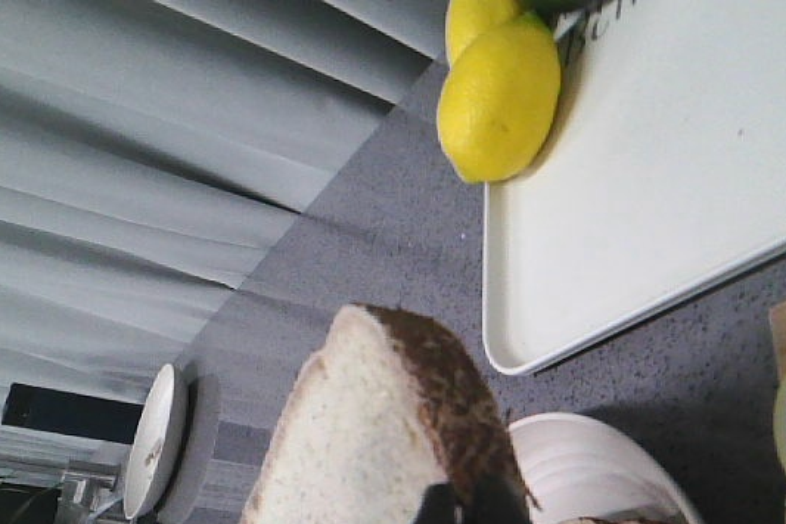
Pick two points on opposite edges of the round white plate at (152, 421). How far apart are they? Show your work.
True size ~ 20.3 cm
Edges: (135, 517), (178, 371)
Size in the image = sqrt((178 - 135)**2 + (517 - 371)**2) = 152 px
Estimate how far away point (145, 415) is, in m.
1.134
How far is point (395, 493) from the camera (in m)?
0.139
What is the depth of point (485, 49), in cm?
37.5
